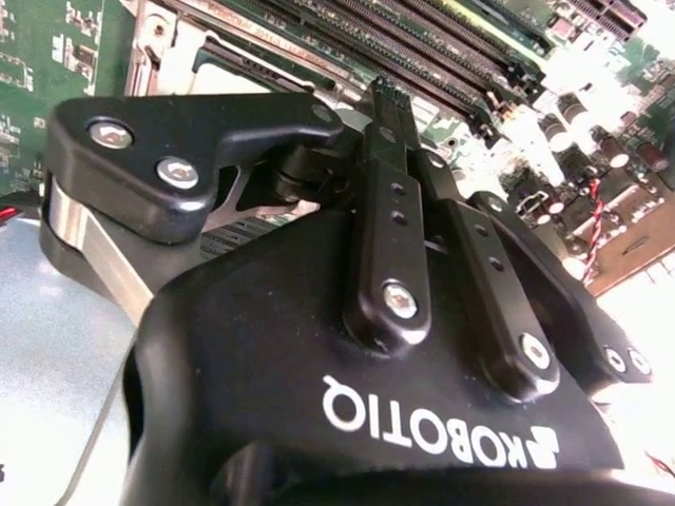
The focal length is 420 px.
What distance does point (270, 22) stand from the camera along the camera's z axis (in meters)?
0.138

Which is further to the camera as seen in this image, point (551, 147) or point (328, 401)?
point (551, 147)

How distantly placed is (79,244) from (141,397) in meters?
0.044

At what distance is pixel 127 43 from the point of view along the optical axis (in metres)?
0.144

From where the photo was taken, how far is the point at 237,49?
0.143m

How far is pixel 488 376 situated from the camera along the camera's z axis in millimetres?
80

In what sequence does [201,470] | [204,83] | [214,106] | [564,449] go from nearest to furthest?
[201,470] → [564,449] → [214,106] → [204,83]

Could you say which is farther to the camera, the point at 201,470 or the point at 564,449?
the point at 564,449

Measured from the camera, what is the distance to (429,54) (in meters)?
0.147

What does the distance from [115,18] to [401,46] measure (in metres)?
0.097

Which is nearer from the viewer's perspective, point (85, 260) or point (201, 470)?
point (201, 470)

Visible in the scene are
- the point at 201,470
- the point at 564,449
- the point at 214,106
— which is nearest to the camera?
the point at 201,470

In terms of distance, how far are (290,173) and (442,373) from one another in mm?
78

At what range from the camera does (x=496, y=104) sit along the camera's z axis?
0.527ft

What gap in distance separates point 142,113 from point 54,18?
80mm

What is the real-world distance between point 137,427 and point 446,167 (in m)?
0.117

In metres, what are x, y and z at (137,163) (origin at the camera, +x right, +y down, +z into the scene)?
(-0.039, -0.016, 0.082)

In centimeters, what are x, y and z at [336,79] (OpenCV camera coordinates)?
(0.0, -6.2, 15.5)

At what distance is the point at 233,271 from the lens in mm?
76

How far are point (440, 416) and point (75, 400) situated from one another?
0.560 ft

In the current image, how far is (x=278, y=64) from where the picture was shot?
0.148 meters

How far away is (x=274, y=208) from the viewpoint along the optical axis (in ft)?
0.441

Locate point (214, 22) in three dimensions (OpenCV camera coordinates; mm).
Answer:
(-40, -74, 137)
